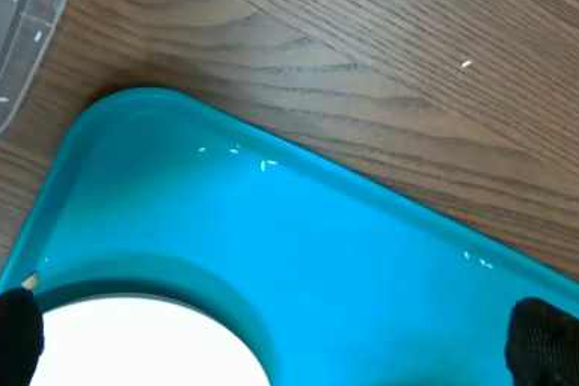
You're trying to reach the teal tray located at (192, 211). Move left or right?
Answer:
It's left for the teal tray located at (192, 211).
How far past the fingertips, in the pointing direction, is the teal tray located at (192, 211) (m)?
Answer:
The teal tray located at (192, 211) is 0.169 metres ahead.
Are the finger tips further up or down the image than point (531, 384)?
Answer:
In the image, the finger tips appear further up.
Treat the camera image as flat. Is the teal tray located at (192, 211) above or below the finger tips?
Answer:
In the camera image, the teal tray located at (192, 211) is above the finger tips.
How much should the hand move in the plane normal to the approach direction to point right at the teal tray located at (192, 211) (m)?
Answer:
In the tool frame, pointing the fingers straight at the teal tray located at (192, 211) calls for a shift of 0.049 metres to the left and 0.090 metres down.
